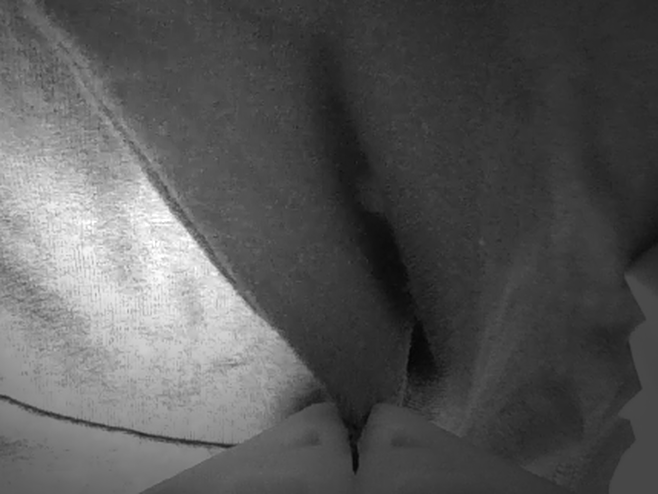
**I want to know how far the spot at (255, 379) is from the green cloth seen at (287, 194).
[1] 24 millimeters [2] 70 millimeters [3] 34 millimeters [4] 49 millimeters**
[4]

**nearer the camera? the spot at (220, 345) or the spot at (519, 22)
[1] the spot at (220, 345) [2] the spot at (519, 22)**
[2]

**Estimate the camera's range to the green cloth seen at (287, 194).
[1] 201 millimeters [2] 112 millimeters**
[2]

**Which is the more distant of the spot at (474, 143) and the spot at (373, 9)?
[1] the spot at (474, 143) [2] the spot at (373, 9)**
[1]

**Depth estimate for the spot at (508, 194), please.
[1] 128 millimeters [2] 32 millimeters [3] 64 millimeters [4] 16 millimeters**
[1]

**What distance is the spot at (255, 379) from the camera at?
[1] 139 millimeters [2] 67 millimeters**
[1]

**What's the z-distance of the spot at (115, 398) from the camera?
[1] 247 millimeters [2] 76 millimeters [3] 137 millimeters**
[3]

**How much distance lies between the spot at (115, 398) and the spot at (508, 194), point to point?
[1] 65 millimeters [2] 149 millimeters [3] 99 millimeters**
[3]

